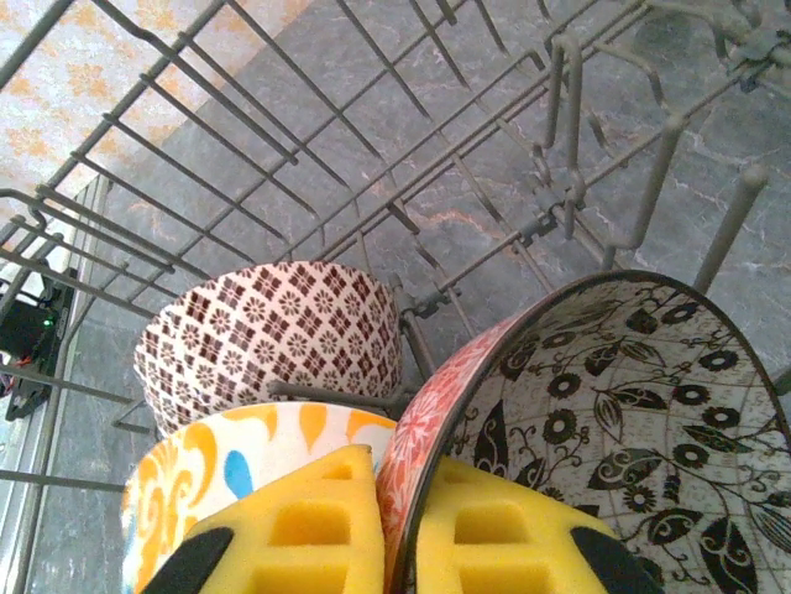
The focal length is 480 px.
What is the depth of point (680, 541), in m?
0.131
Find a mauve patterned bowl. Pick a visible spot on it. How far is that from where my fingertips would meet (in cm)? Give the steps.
Where the fingertips would meet: pixel (402, 474), depth ~ 9.3 cm
Mauve patterned bowl: pixel (314, 324), depth ~ 16.9 cm
Ahead = object depth - fingertip depth = 16.9 - 9.3 = 7.6 cm
Right of the fingertips ~ -3.0 cm
Down from the fingertips ~ -2.4 cm
Straight-line distance = sqrt(ahead**2 + right**2 + down**2) = sqrt(7.6**2 + (-3.0)**2 + (-2.4)**2) = 8.5 cm
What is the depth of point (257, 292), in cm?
16.8
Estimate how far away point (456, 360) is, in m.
0.089
